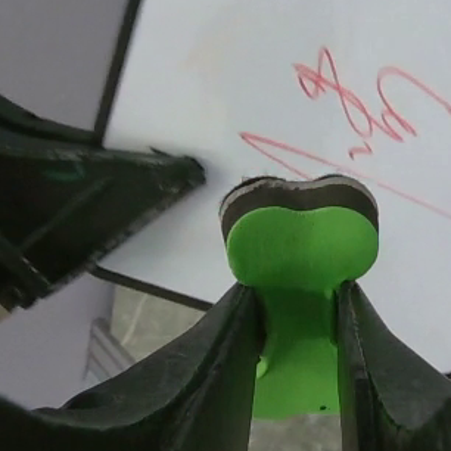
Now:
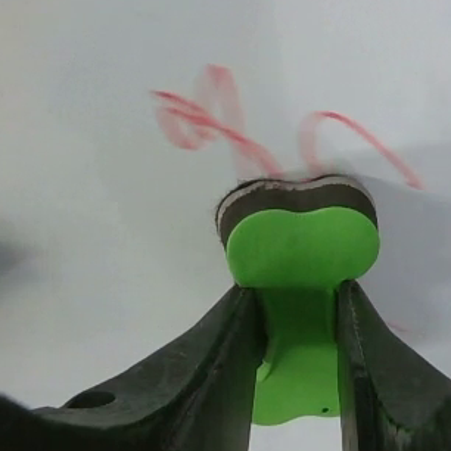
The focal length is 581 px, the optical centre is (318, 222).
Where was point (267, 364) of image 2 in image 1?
moved
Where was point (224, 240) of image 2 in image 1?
moved
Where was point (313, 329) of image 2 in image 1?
moved
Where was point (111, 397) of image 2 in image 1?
on the gripper
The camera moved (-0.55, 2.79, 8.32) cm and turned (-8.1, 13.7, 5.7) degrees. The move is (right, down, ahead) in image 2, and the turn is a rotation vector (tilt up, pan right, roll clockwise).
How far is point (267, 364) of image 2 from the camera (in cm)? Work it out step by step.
In image 1: it moved, so can't triangulate
Depth ~ 13.9 cm
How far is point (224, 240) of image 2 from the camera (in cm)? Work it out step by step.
In image 1: it moved, so can't triangulate
Depth ~ 13.1 cm
